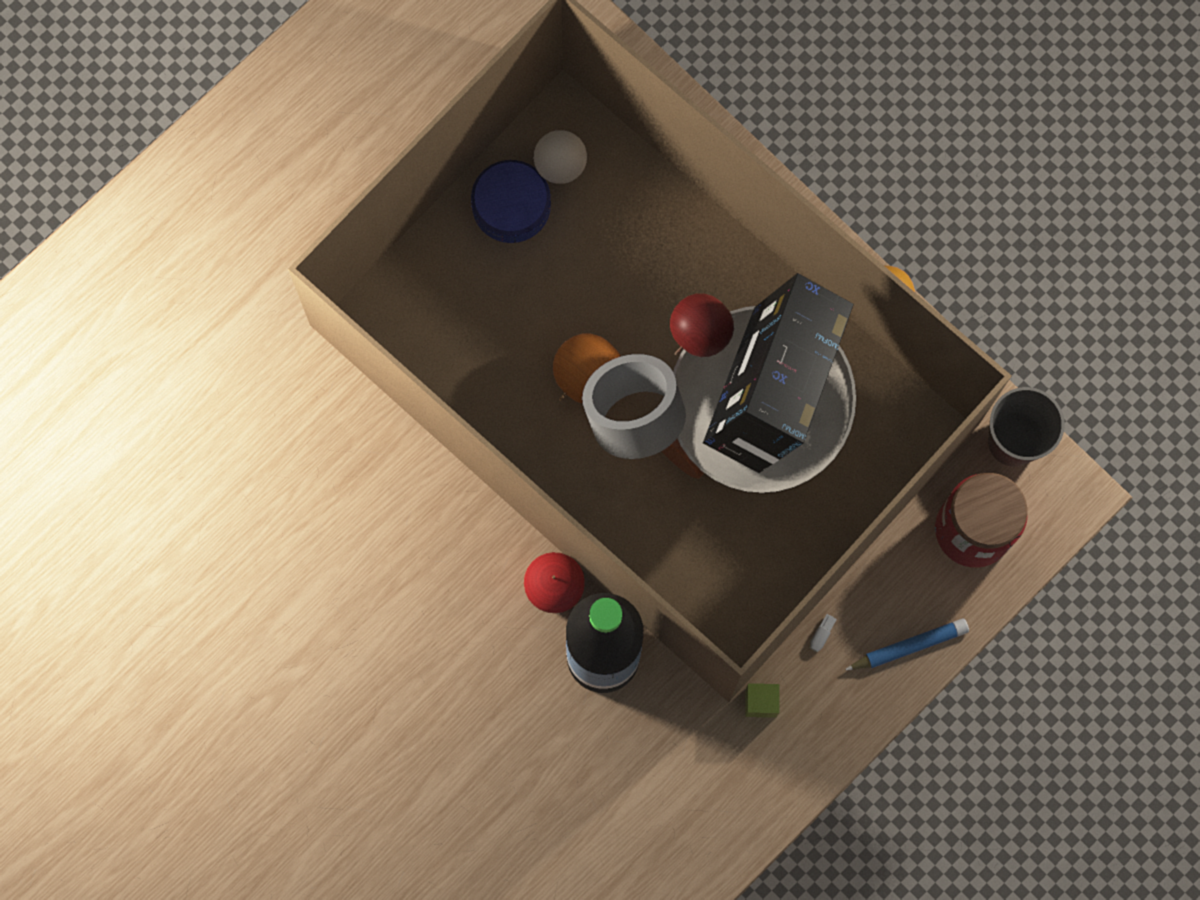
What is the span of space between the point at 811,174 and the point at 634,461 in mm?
896

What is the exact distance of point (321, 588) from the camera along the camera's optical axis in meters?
2.770

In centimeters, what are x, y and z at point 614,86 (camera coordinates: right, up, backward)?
(1.5, 38.4, -279.6)

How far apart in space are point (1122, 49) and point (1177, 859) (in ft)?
3.590

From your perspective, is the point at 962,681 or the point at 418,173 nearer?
the point at 418,173

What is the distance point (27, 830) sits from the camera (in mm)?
2715

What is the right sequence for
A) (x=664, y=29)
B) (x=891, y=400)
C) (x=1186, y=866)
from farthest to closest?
(x=664, y=29) > (x=1186, y=866) > (x=891, y=400)

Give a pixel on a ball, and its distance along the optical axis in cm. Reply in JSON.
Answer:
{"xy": [560, 157], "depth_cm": 279.3}

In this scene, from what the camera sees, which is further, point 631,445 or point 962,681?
point 962,681

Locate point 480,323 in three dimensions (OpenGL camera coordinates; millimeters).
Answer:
(-128, 135, -2828)

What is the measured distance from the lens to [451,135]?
272.3 cm

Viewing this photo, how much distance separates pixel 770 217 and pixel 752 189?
4.6 centimetres

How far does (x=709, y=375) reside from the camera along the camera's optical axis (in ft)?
8.928

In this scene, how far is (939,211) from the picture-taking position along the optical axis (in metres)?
3.558

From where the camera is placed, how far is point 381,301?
2.833 metres

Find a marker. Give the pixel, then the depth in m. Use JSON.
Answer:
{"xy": [912, 645], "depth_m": 2.746}

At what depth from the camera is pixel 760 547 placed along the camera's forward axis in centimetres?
277.9

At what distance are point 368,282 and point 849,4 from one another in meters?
1.070

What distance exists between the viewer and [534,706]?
2.746 metres
